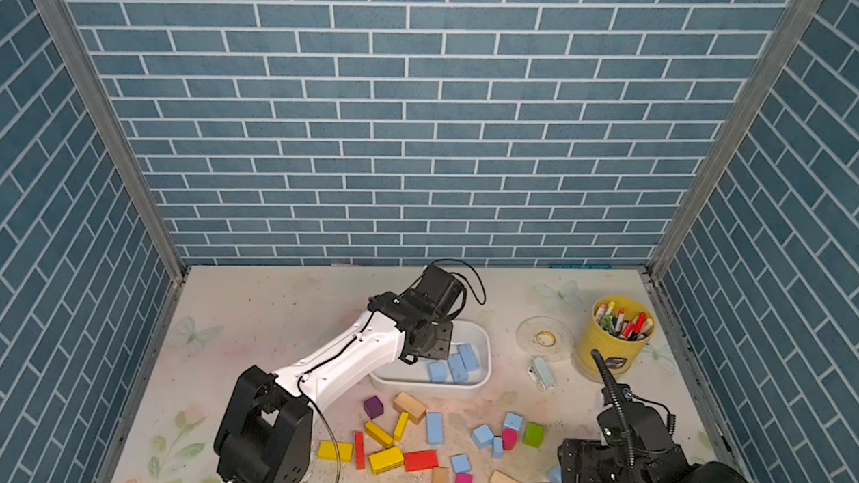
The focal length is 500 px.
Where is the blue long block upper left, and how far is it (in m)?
(469, 361), 1.054 m
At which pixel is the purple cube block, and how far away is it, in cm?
(374, 408), 97.2 cm
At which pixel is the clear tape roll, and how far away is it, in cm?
(545, 338), 110.2 cm
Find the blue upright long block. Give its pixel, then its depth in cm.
(434, 420), 96.7 cm
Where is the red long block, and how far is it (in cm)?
(414, 461), 91.6 cm
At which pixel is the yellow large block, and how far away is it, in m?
(383, 461), 0.898 m
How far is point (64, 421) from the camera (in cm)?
84.6
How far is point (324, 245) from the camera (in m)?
1.229
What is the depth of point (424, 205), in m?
1.127
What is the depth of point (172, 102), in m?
0.946
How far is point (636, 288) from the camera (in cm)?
122.6
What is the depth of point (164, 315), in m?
1.201
